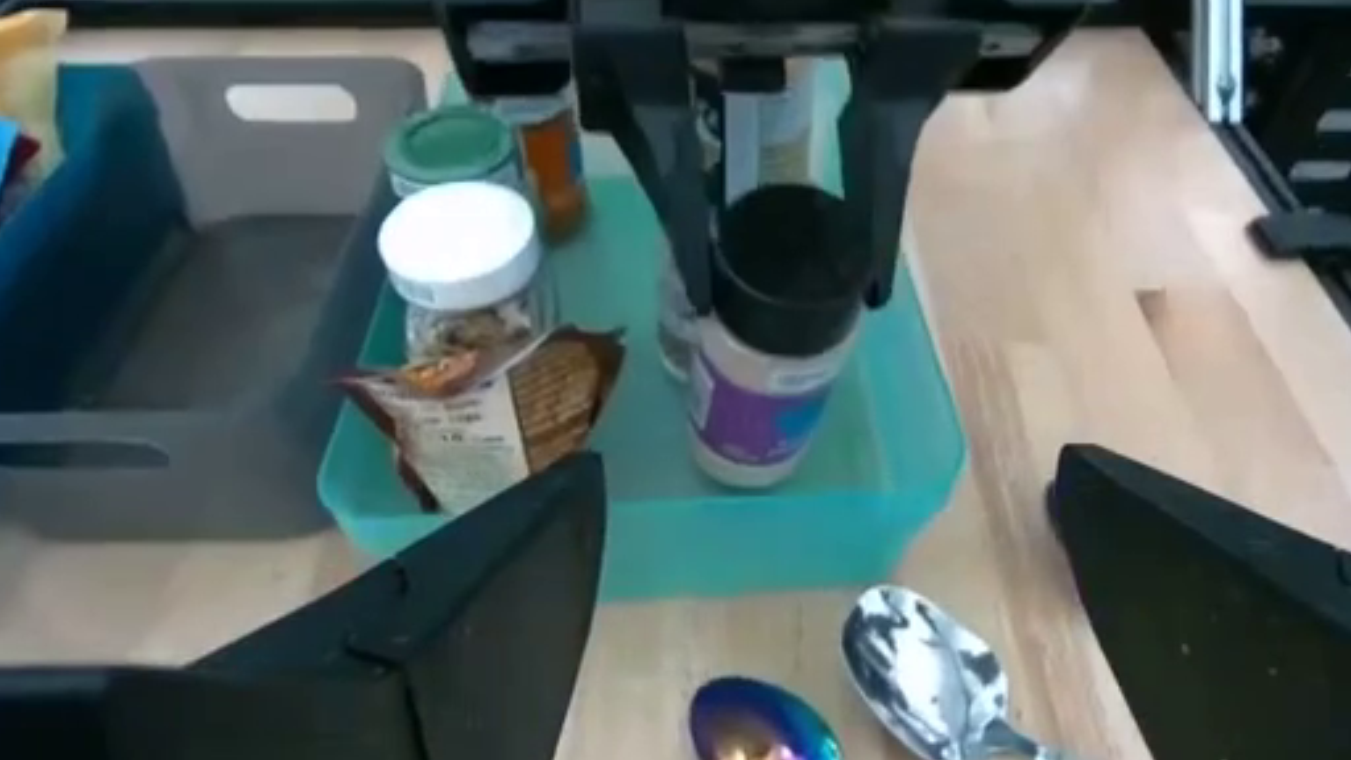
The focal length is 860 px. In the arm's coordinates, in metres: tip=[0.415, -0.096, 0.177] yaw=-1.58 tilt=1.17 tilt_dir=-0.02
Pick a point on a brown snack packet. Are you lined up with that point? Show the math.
Brown snack packet: pixel (489, 402)
Going straight down, the gripper lands: below the image
Gap right in the image ≈ -0.072 m
Gap up in the image ≈ 0.076 m
Image right, in the arm's axes = (cos(yaw), sin(yaw)) = (cos(-1.58), sin(-1.58)) = (-0.009, -1.000)
Image up, in the arm's axes = (-sin(yaw), cos(yaw)) = (1.000, -0.009)
Move = gap right * image right + gap up * image up = -0.072 * (-0.009, -1.000) + 0.076 * (1.000, -0.009) = (0.077, 0.071) m
New position = tip + move = (0.415, -0.096) + (0.077, 0.071) = (0.492, -0.025) m
Length of the move = sqrt(0.077^2 + 0.071^2) = 0.105 m
Lined up (within 0.02 m)? 0.105 >= 0.02, so no
